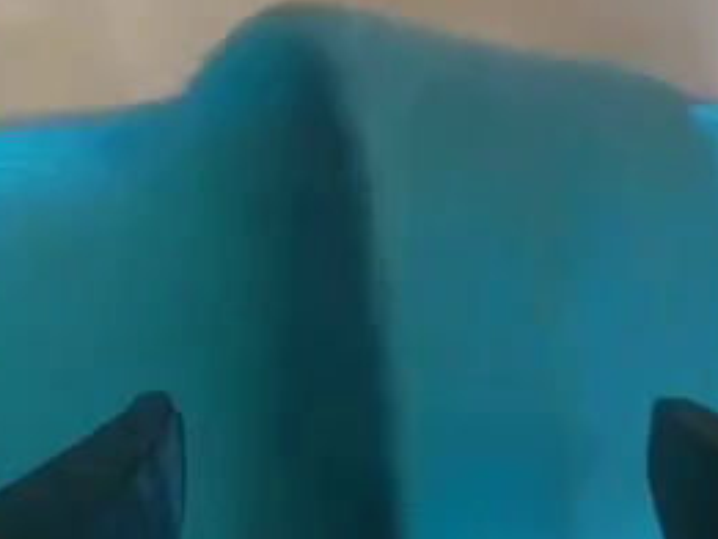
is pixel column 612, row 48 behind pixel column 81, row 59 depth-wise
True or false?
Answer:
True
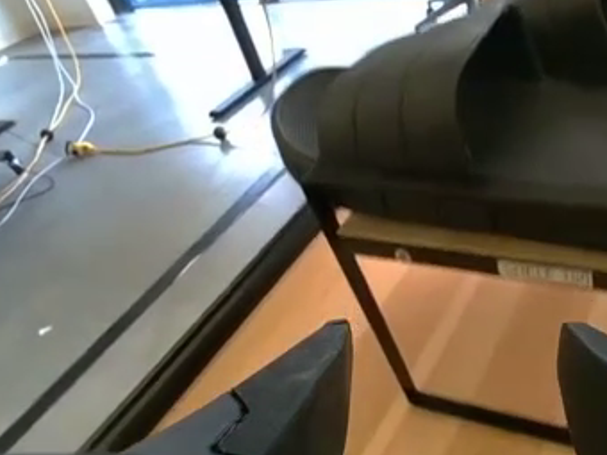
is pixel column 297, row 109 behind pixel column 424, row 248 depth-wise
True or false?
Answer:
True
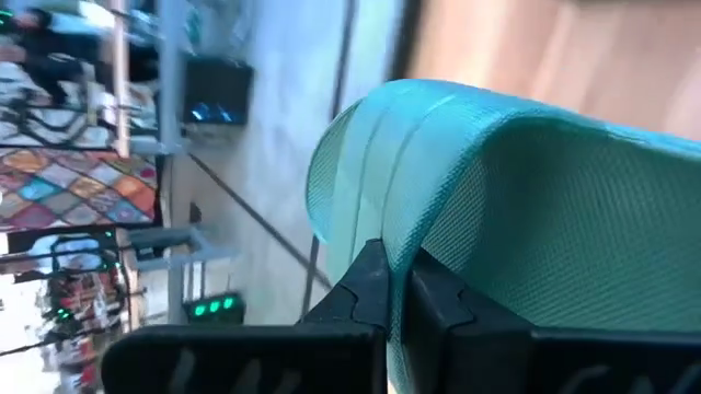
is pixel column 246, row 116 behind pixel column 329, row 27 depth-wise
True or false?
Answer:
True
